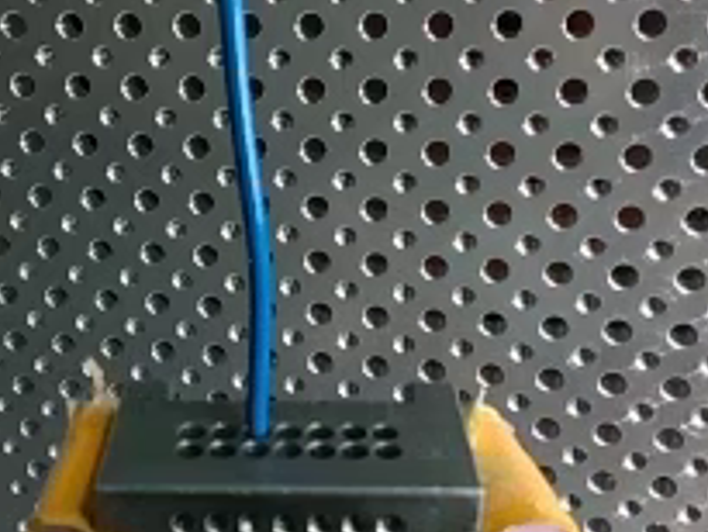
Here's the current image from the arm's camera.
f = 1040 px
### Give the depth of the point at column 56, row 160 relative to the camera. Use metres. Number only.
0.357

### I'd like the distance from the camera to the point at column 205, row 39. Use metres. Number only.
0.331

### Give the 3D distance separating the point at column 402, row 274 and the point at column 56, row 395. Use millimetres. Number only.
148

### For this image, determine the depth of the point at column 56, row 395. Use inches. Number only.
15.7

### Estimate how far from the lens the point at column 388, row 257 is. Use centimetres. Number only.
35.3

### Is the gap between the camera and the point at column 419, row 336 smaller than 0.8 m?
yes

